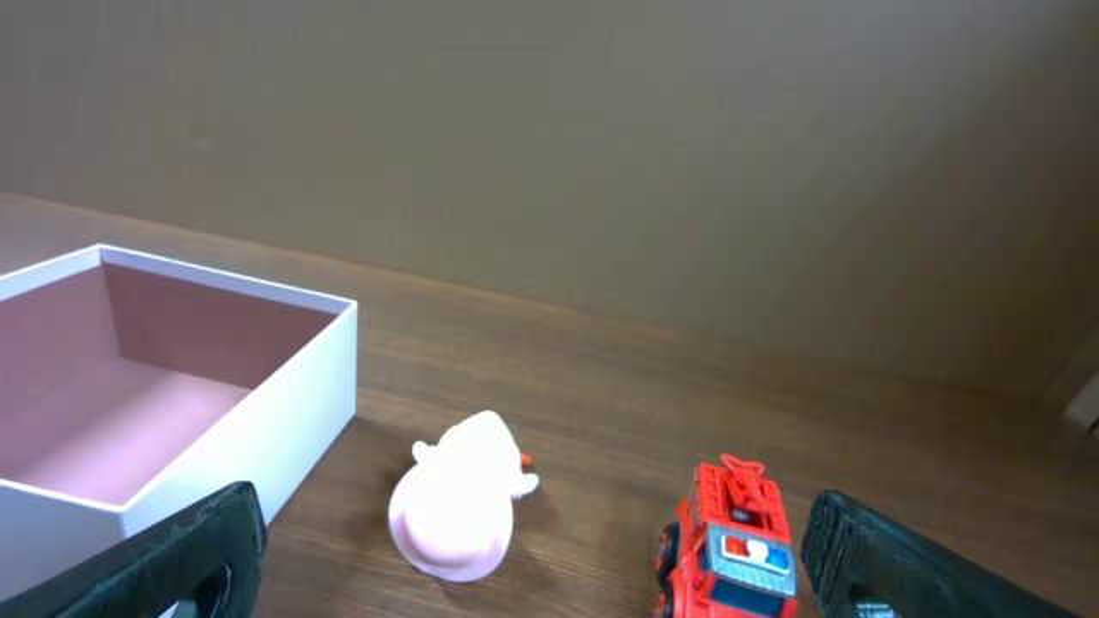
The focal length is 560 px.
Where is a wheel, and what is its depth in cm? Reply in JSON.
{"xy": [670, 538], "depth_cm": 31.2}
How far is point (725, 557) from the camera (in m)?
0.252
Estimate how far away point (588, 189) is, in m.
0.583
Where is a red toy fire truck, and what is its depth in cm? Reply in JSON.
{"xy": [727, 572], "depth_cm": 24.7}
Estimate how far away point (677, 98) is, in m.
0.535
